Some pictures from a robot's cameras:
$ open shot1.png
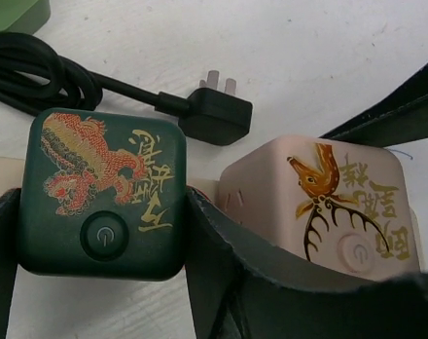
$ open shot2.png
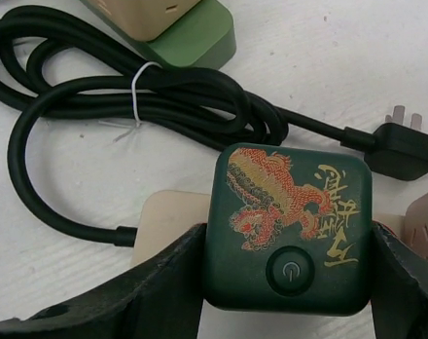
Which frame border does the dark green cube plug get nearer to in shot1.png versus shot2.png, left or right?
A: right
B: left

B

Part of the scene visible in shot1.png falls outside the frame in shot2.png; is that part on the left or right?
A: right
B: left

A

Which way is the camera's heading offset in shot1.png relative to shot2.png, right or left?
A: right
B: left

A

